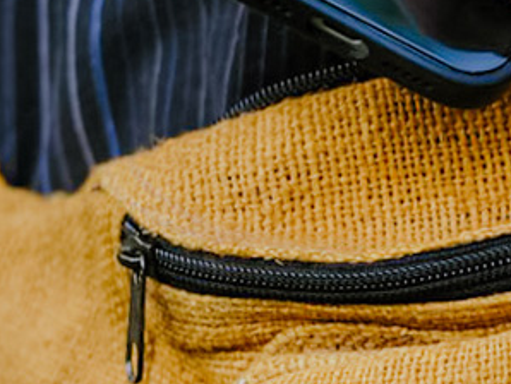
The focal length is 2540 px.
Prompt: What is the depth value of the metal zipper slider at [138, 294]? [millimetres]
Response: Its depth is about 572 millimetres.

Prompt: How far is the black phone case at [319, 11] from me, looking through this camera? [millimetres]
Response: The depth is 538 millimetres.

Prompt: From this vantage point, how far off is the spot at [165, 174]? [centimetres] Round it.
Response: About 57 centimetres from the camera.

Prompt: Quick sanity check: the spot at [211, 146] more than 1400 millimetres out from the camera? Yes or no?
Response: No.

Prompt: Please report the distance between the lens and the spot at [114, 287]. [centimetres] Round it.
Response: That's 59 centimetres.

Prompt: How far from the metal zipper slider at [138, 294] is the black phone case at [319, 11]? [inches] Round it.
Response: Straight line: 3 inches.

